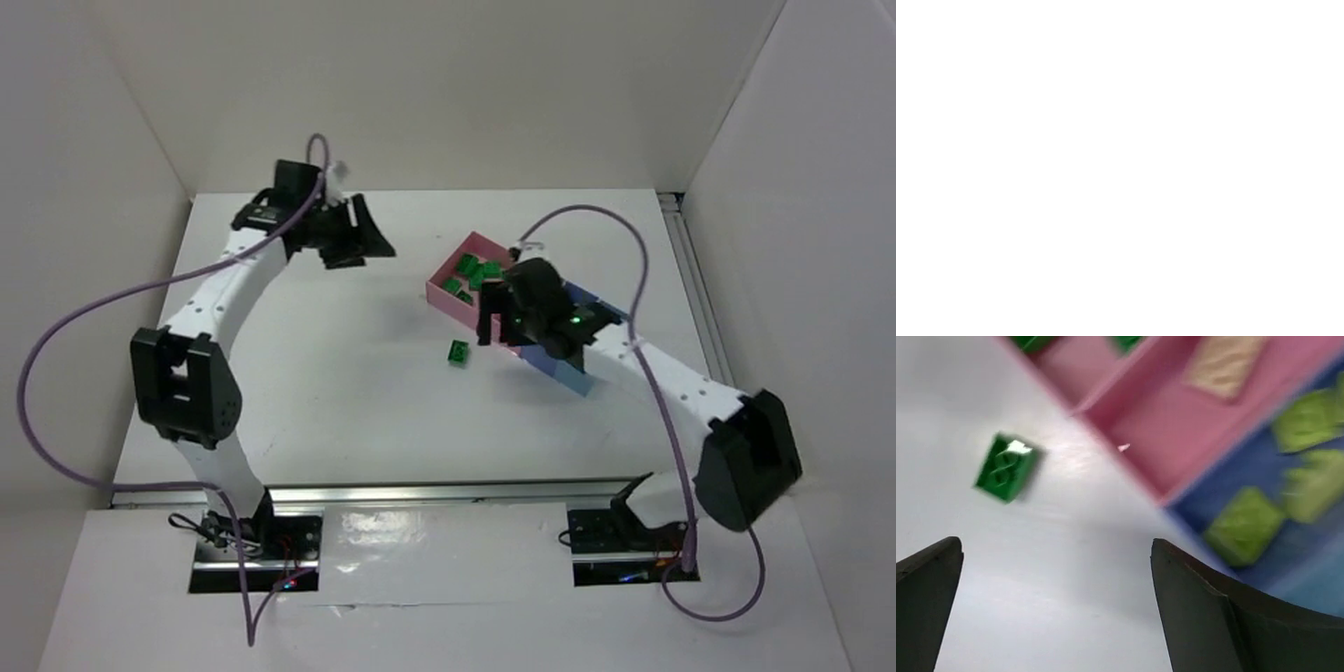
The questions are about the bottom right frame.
(1) The loose green lego at x=1006, y=467: nearer than 66 mm to the end effector's fingertips?
Solution: nope
